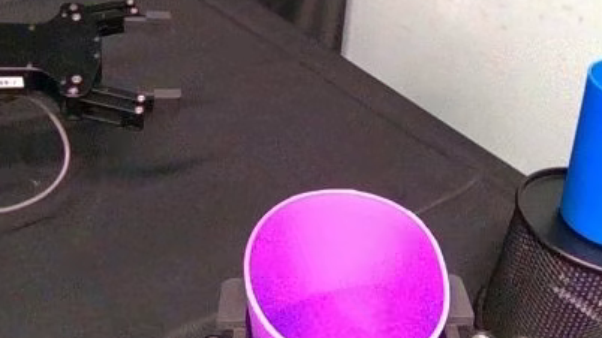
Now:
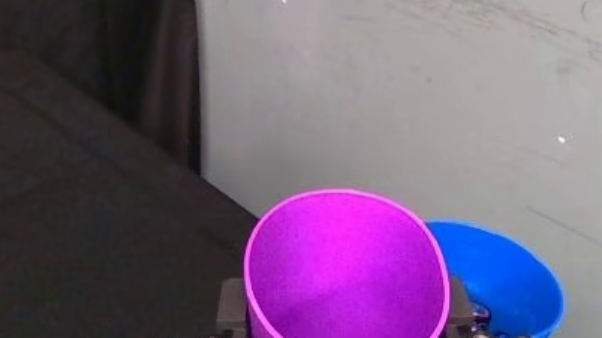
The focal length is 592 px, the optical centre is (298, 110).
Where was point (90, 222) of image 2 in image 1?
[287, 97]
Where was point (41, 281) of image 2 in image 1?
[256, 132]
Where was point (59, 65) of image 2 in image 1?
out of view
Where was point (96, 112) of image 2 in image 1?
[277, 21]
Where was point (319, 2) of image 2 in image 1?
out of view
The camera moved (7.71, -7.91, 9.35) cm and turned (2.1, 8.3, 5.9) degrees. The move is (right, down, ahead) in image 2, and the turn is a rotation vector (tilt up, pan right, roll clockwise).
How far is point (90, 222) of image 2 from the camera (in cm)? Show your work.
Same point in image 1: (287, 97)
Lens distortion: small
Corrected for the turn = (287, 97) rotated by (-2.1, -8.3, -5.9) degrees = (200, 124)
Shift in x = 200 - 90 = 110 px
Pixels from centre = 200 - 298 = -98 px
Depth = (focal length · move right - pixels from centre · move ahead) / shift = (592 · 7.71 - (-98) · 9.35) / 110 = (4564.32 - (-916.3)) / 110 = 5480.62 / 110 = 49.8 cm
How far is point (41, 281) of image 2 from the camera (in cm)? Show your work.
Same point in image 1: (256, 132)
Lens distortion: small
Corrected for the turn = (256, 132) rotated by (-2.1, -8.3, -5.9) degrees = (172, 163)
Shift in x = 172 - 41 = 131 px
Pixels from centre = 172 - 298 = -126 px
Depth = (focal length · move right - pixels from centre · move ahead) / shift = (592 · 7.71 - (-126) · 9.35) / 131 = (4564.32 - (-1178.1)) / 131 = 5742.42 / 131 = 43.8 cm
